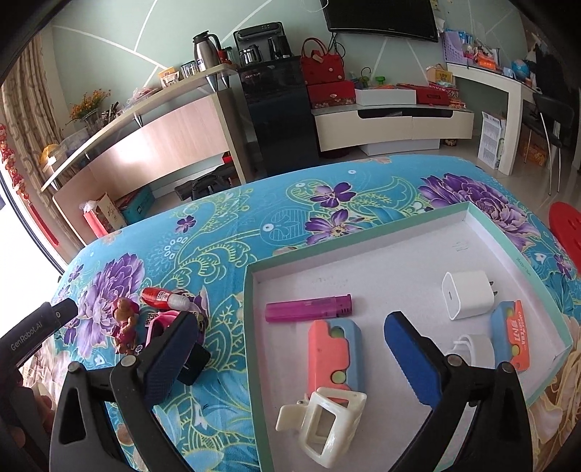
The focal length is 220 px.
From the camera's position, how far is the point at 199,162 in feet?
4.79

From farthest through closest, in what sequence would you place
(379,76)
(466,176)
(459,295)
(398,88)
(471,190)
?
(379,76), (398,88), (466,176), (471,190), (459,295)

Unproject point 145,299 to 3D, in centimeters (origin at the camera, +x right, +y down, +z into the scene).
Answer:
(-18.8, 6.5, 24.1)

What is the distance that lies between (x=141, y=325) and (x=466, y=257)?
40.6 centimetres

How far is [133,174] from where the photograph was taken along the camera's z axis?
1250 mm

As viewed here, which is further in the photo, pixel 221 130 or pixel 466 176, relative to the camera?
pixel 221 130

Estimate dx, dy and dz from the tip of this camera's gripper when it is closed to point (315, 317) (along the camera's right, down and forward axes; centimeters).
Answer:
(2.2, 2.4, 6.3)

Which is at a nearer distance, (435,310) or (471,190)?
(435,310)

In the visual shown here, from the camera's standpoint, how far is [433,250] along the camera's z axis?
21.4 cm

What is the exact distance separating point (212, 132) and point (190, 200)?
0.49m

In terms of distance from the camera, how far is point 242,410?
14.8cm

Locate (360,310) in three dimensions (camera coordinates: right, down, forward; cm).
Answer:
(6.5, 5.6, 19.2)

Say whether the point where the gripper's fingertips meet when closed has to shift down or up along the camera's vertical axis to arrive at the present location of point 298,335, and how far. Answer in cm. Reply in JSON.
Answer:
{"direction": "down", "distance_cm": 4.0}

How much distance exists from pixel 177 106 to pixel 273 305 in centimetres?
161.5

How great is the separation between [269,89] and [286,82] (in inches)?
3.64

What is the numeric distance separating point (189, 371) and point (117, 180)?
5.655 ft

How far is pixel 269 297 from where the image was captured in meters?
0.23

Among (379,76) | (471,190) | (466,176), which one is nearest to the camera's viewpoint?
(471,190)

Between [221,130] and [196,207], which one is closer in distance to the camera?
[196,207]

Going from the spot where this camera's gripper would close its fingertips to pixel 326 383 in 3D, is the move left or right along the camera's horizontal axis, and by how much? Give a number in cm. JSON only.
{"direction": "right", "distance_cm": 2.5}

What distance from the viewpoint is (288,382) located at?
161 mm

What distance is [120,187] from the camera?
128.8cm

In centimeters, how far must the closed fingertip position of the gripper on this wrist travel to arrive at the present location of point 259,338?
8.3

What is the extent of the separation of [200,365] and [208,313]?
6.7 centimetres

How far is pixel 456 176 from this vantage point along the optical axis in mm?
296

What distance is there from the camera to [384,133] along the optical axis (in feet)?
3.79

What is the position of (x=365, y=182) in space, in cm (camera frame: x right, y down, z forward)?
(12.1, -10.6, 32.6)
